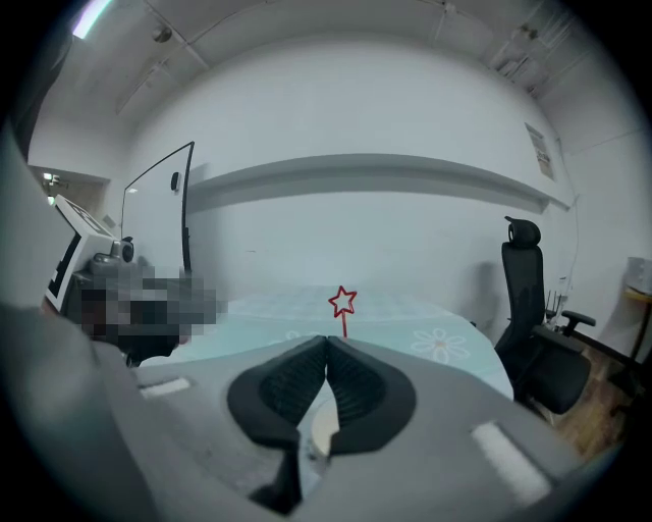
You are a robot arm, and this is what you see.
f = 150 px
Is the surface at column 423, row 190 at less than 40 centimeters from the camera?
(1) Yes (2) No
(2) No
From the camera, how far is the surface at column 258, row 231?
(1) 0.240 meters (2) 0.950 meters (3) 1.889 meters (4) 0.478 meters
(2) 0.950 meters
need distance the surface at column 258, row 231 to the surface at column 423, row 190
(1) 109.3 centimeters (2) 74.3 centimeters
(1) 109.3 centimeters
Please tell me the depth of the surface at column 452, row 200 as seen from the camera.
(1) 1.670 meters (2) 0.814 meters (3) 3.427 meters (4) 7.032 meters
(2) 0.814 meters
